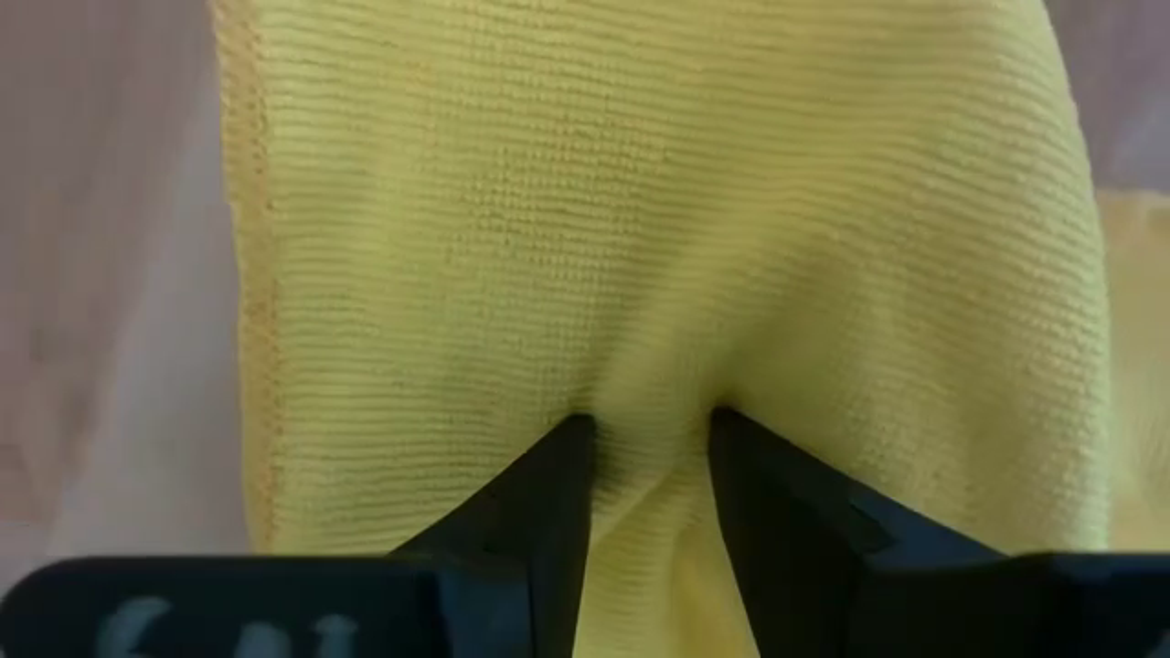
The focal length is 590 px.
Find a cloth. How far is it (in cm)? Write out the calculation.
Location: (640, 275)
Edge pixels: (240, 329), (1106, 329)
Apparent span = 1106 − 240 = 866 px
Physical span ≈ 12.8 cm
Depth = focal length × physical span ÷ apparent span = 590 × 12.8 ÷ 866 = 8.7 cm
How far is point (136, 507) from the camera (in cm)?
9.8
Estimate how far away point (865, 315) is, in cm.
9.0
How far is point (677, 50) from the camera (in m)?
0.086
